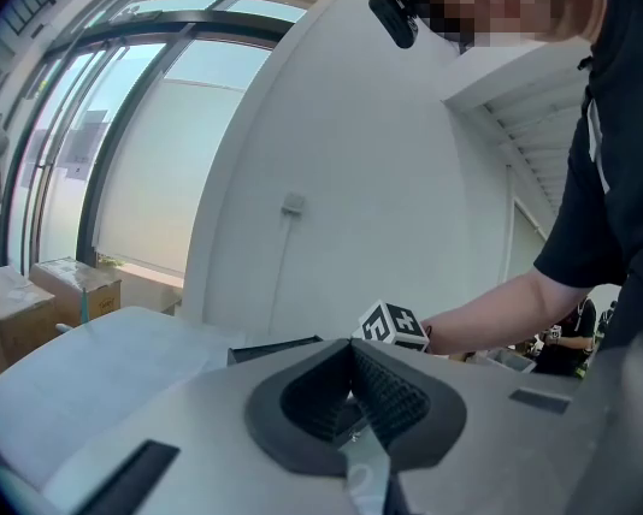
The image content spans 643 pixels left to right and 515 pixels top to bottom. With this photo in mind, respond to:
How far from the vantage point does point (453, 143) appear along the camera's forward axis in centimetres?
102.6

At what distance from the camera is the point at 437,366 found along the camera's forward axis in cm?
6.2

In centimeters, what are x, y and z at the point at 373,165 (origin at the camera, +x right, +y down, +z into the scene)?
(26.5, -48.2, 85.4)

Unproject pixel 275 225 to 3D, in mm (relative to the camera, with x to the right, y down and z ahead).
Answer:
(-196, -133, 753)

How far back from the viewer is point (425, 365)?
6.6 centimetres

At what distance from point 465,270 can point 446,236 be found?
1.239ft

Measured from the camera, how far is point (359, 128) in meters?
0.812

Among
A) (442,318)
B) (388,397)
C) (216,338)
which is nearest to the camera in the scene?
(388,397)

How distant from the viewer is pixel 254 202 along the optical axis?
72.2 centimetres

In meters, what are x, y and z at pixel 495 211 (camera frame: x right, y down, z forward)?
(1.672, -0.448, 1.267)

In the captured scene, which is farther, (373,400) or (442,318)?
(442,318)

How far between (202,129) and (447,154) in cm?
164.5

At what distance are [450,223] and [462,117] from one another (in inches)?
41.62

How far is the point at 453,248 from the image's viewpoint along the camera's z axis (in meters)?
1.083

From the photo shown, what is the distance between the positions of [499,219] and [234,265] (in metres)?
2.238

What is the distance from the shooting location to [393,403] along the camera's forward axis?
63 millimetres

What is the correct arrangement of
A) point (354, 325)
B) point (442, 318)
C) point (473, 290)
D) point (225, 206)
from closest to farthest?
point (442, 318), point (225, 206), point (354, 325), point (473, 290)

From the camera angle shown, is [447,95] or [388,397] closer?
[388,397]

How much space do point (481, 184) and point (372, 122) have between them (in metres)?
1.168

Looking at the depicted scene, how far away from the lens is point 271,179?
730 mm

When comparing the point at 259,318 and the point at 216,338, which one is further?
the point at 259,318

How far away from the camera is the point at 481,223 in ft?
3.896

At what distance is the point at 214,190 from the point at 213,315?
51.1 centimetres
